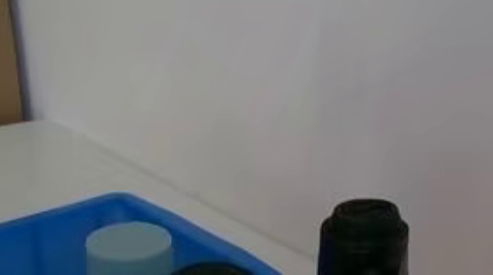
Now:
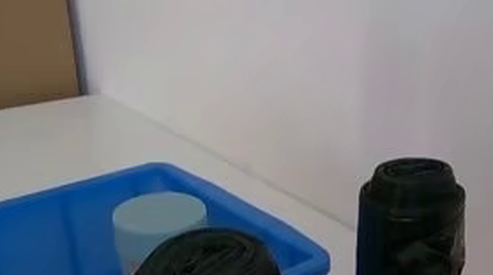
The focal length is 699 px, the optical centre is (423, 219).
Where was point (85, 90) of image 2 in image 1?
[29, 116]
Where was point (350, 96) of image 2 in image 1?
[299, 131]
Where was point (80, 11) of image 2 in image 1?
[27, 39]
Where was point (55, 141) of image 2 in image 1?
[5, 167]
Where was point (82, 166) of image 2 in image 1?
[34, 192]
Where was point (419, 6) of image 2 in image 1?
[363, 55]
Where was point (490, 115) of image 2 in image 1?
[426, 153]
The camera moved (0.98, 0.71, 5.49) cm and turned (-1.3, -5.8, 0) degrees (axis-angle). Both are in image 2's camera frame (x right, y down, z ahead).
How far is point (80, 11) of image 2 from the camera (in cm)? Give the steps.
Same point in image 1: (27, 39)
Lens distortion: too large to triangulate
Depth by eye ~ 74.8 cm
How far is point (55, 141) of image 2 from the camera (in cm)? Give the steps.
Same point in image 1: (5, 167)
Lens distortion: too large to triangulate
Depth by eye ~ 65.7 cm
